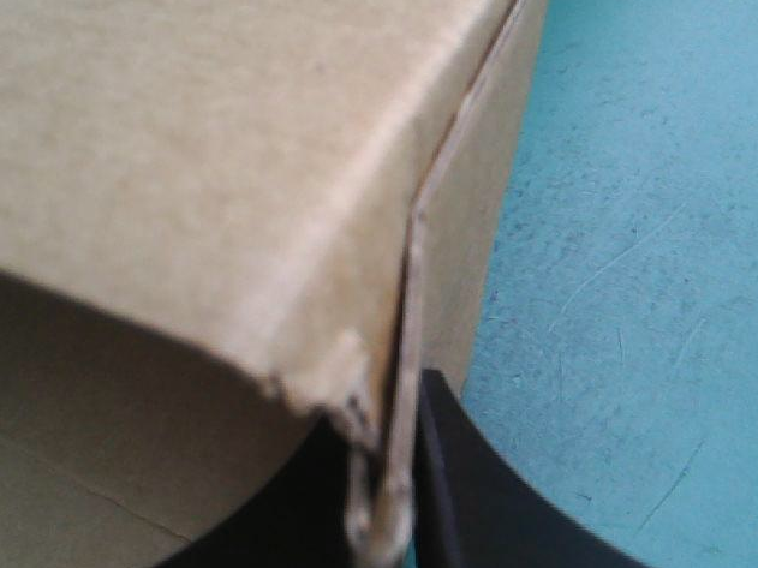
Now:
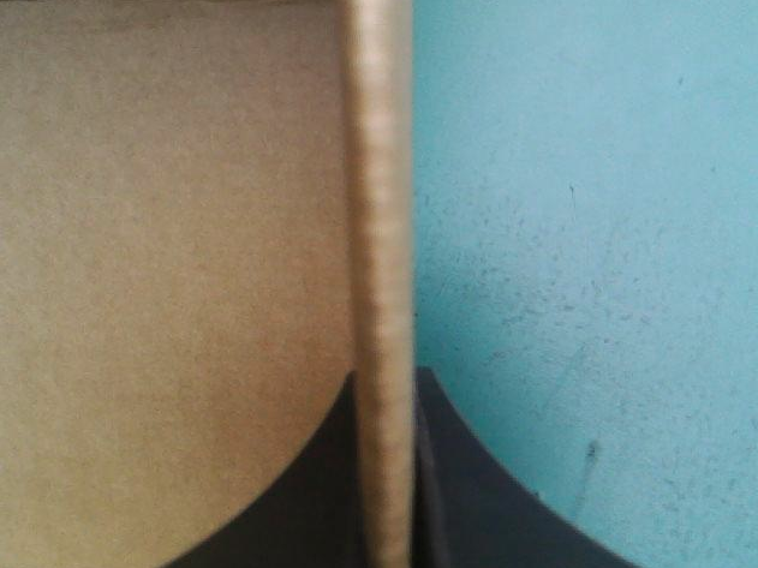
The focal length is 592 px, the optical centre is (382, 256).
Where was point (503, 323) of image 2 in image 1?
[755, 270]
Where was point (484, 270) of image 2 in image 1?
[734, 207]
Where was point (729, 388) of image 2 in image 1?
out of view
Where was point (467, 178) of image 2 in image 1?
[722, 111]
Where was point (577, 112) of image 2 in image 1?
out of view
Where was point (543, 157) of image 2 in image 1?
out of view
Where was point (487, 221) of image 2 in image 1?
[743, 158]
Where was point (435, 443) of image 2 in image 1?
on the gripper
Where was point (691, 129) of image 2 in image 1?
out of view
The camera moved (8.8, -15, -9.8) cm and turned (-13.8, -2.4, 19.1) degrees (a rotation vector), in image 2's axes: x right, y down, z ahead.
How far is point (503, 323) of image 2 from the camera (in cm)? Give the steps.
In image 1: (755, 270)
Lens distortion: small
Corrected for the turn = (755, 270) rotated by (13.8, 2.4, -19.1) degrees = (768, -13)
Parallax in y = -13 - 323 = -336 px
Pixels from centre = -13 - 256 = -269 px
Depth = (focal length * move down - pixels from centre * move ahead) / parallax = (592 * (-15) - (-269) * (-9.8)) / (-336) = (-8880 - 2636.2) / (-336) = -11516.2 / (-336) = 34.3 cm
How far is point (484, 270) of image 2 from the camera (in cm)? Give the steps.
In image 1: (734, 207)
Lens distortion: small
Corrected for the turn = (734, 207) rotated by (13.8, 2.4, -19.1) degrees = (733, -76)
Parallax in y = -76 - 270 = -346 px
Pixels from centre = -76 - 256 = -332 px
Depth = (focal length * move down - pixels from centre * move ahead) / parallax = (592 * (-15) - (-332) * (-9.8)) / (-346) = (-8880 - 3253.6) / (-346) = -12133.6 / (-346) = 35.1 cm
